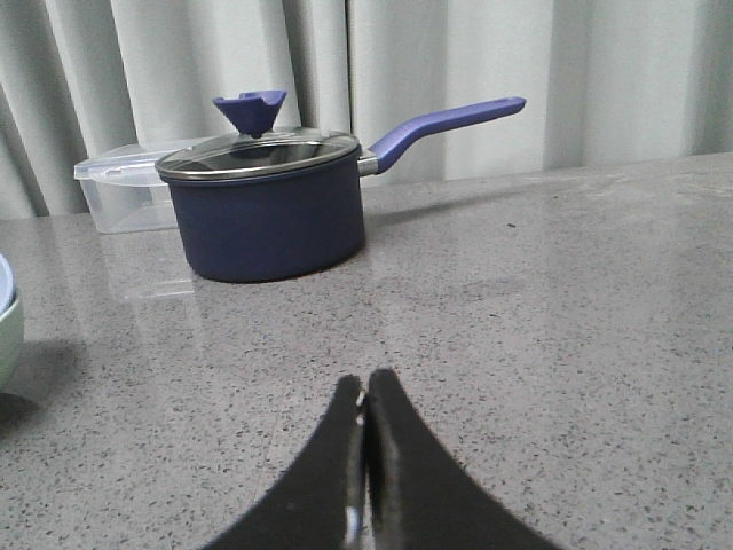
Question: Say which is more distant from the camera: the surface at (414, 479) or the dark navy lidded saucepan @ (269, 213).
Answer: dark navy lidded saucepan @ (269, 213)

Question: From the camera, how far is the surface at (243, 53) (centimetres)?
Answer: 65.3

Question: I'd like to know the distance between the dark navy lidded saucepan @ (269, 213) and the surface at (243, 53). Give it in centimetres.
Answer: 31.5

Question: Need depth of the surface at (48, 108) from the camera. Give it in centimetres.
Answer: 70.5

Question: The surface at (213, 73) vs the surface at (190, 320), which is nearer the lens?
Answer: surface at (190, 320)

